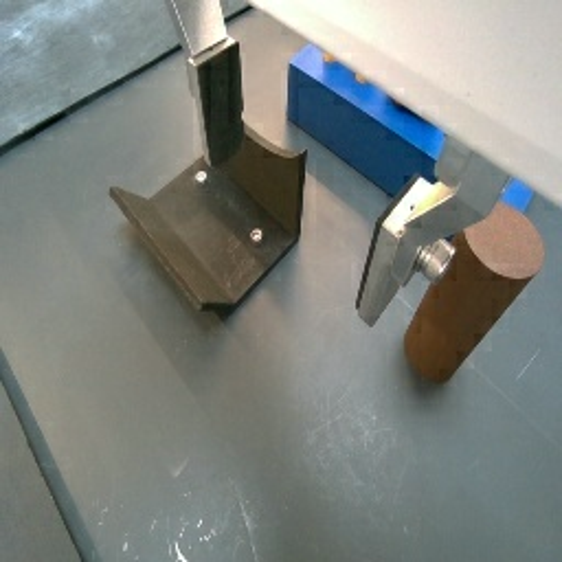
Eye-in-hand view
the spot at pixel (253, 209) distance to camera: 30.9 centimeters.
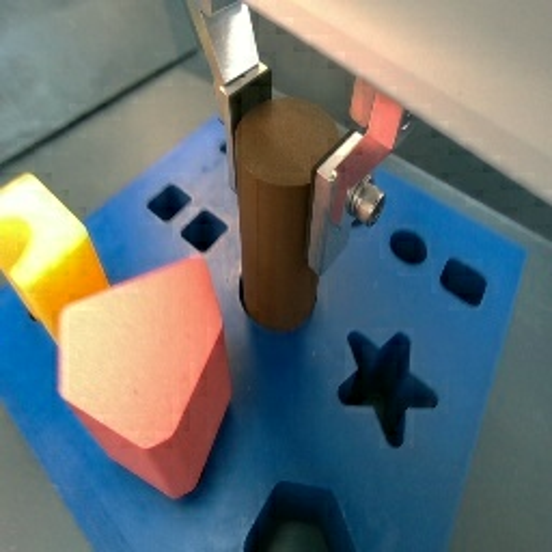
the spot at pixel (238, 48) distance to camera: 13.0 centimeters.
